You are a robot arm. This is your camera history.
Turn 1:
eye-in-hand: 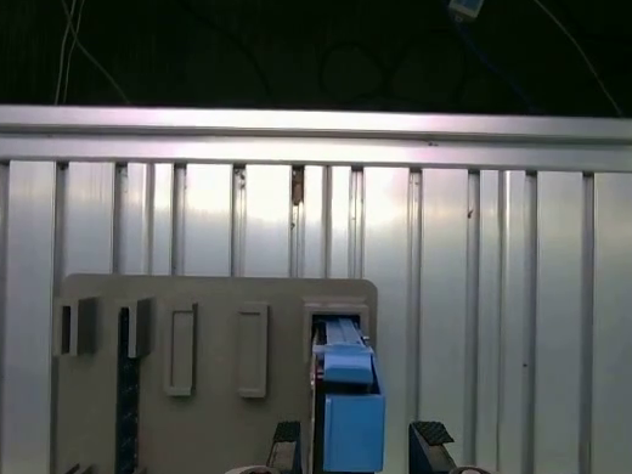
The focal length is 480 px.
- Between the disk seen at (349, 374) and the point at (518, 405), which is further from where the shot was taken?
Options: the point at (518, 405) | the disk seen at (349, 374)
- the point at (518, 405)
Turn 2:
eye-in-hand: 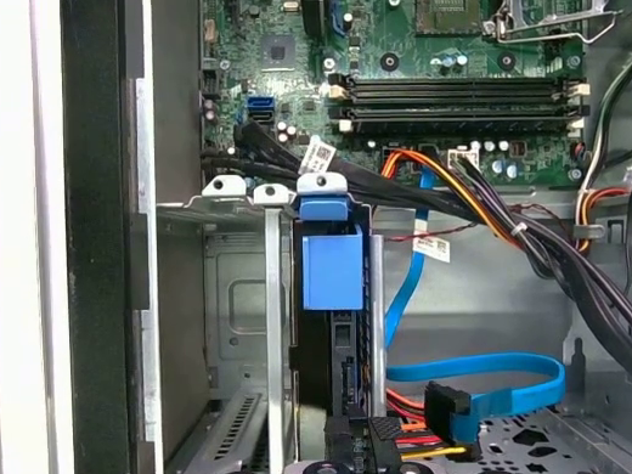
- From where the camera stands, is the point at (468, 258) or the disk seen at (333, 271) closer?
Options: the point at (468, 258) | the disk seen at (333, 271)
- the disk seen at (333, 271)
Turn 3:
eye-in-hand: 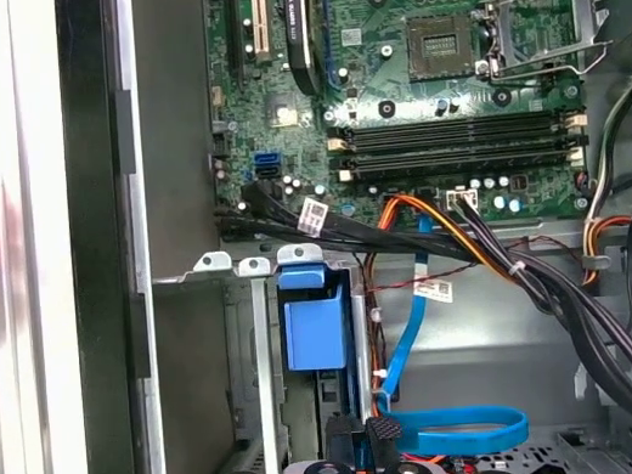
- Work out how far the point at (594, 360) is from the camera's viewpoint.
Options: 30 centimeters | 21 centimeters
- 21 centimeters
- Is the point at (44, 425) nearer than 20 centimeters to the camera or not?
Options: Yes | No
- No
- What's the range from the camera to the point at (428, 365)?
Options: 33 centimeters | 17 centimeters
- 33 centimeters
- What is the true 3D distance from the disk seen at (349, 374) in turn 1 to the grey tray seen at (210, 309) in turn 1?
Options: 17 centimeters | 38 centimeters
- 17 centimeters
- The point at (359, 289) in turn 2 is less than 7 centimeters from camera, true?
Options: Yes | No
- No
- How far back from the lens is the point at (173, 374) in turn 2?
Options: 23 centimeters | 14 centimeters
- 23 centimeters
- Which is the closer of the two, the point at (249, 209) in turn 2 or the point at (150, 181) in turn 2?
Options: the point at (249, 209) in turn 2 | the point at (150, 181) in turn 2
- the point at (150, 181) in turn 2
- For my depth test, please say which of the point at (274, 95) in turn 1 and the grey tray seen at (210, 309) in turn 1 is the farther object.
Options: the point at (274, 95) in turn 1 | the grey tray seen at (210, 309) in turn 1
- the point at (274, 95) in turn 1
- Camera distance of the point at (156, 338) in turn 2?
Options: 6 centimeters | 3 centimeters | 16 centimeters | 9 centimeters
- 16 centimeters
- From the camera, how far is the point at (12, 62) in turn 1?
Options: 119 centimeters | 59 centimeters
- 119 centimeters
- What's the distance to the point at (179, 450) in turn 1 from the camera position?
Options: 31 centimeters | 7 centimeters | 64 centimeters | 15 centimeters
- 31 centimeters
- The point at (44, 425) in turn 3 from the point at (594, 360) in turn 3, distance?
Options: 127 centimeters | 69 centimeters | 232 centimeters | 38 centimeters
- 38 centimeters
